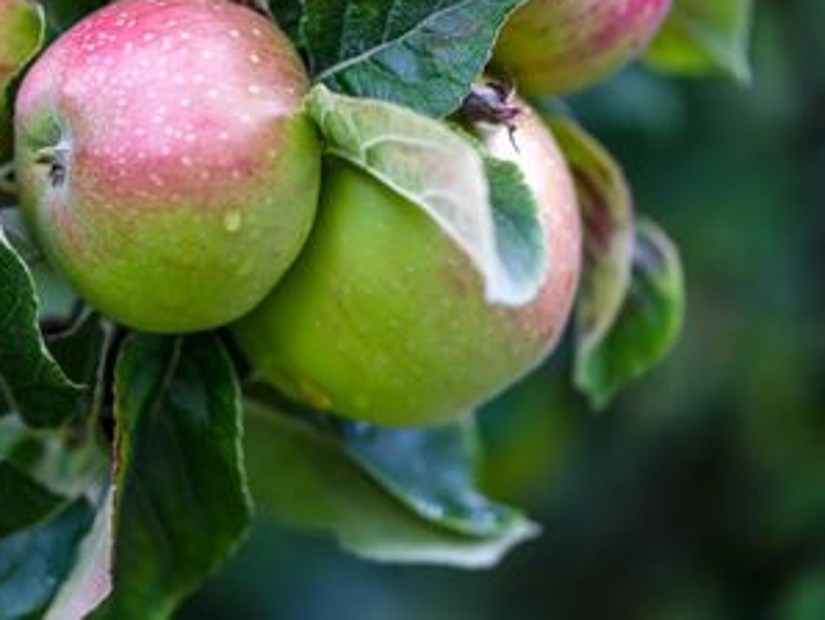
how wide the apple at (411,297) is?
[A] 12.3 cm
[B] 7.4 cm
[B] 7.4 cm
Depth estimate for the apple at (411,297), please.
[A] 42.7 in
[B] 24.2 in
[B] 24.2 in
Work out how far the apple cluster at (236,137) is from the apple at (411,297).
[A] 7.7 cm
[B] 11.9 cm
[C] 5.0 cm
[C] 5.0 cm
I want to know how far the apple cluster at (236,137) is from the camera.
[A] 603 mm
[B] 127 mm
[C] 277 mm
[A] 603 mm
